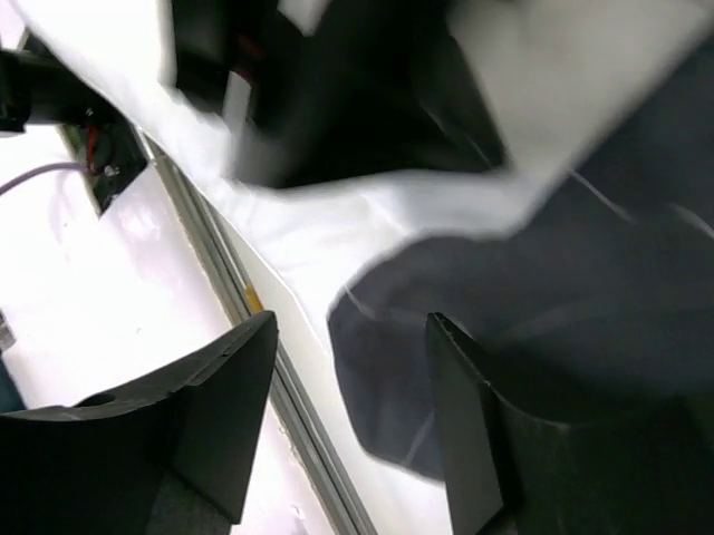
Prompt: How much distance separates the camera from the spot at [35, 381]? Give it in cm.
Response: The spot at [35, 381] sits about 70.7 cm away.

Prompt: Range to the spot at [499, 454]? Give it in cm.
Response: The spot at [499, 454] sits about 6.7 cm away.

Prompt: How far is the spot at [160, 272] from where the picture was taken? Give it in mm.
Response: Close to 449 mm.

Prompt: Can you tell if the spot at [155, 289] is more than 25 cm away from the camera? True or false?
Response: true

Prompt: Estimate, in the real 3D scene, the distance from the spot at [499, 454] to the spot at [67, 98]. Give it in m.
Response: It's about 0.481 m.

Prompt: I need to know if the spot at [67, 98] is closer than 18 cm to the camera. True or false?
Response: false

